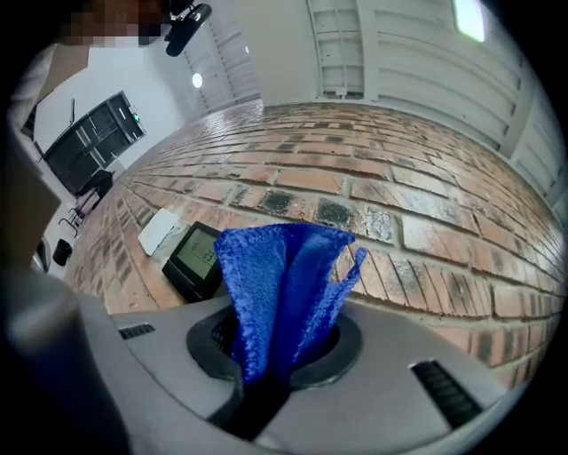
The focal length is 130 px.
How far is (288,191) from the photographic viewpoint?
20.1 cm

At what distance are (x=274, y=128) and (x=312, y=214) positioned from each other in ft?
1.377

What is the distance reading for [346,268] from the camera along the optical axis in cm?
12.1

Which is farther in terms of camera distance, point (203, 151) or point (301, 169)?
point (203, 151)

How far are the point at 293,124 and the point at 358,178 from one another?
366 mm

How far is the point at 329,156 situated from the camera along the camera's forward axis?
9.55 inches

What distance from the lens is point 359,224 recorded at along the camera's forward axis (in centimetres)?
14.7

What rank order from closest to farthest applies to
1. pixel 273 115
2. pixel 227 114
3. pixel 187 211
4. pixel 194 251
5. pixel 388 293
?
pixel 388 293
pixel 194 251
pixel 187 211
pixel 273 115
pixel 227 114

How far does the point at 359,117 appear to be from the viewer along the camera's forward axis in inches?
15.47

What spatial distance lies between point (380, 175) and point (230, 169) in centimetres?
30.4

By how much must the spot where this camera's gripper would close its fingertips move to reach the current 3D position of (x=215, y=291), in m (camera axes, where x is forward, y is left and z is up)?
(0.016, 0.066, -0.017)

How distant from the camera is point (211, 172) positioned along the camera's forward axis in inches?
11.71

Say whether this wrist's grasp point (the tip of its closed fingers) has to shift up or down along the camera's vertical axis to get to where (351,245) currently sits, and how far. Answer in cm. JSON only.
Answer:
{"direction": "up", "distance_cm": 3.1}

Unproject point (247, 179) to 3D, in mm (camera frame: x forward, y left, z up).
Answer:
(244, 73, 88)

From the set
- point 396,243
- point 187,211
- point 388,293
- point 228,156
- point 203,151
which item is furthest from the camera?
point 203,151

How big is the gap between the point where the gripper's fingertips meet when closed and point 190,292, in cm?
10.0

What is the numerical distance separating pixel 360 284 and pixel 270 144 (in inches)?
14.46

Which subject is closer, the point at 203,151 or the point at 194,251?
the point at 194,251

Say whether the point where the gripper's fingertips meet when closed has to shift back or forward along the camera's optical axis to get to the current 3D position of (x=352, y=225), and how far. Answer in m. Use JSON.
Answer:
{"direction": "forward", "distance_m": 0.041}

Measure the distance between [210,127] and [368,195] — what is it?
1144 millimetres

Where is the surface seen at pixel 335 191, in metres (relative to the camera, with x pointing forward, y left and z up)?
(0.184, -0.073, 0.049)

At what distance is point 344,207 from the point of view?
0.164 m

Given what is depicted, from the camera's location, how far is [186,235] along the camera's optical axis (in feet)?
0.549

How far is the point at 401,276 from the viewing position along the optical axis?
10.3 cm

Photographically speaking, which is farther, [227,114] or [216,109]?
[216,109]

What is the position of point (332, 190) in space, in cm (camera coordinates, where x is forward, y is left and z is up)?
(18.6, -6.8, 5.0)
